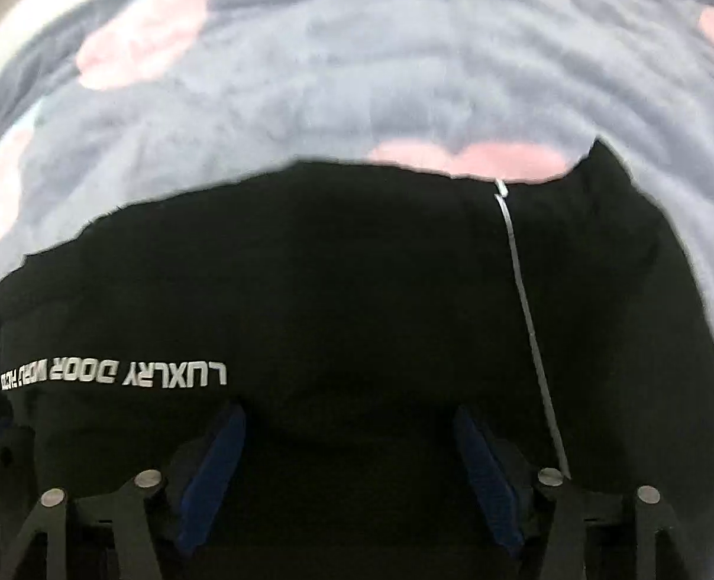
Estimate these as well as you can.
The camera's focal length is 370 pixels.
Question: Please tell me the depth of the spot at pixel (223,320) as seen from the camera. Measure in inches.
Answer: 5.0 inches or so.

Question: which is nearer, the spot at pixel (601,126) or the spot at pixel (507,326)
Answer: It looks like the spot at pixel (507,326) is nearer.

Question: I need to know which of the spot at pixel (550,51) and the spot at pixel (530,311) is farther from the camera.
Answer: The spot at pixel (550,51) is the more distant one.

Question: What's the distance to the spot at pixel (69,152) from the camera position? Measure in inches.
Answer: It's 11.0 inches away.

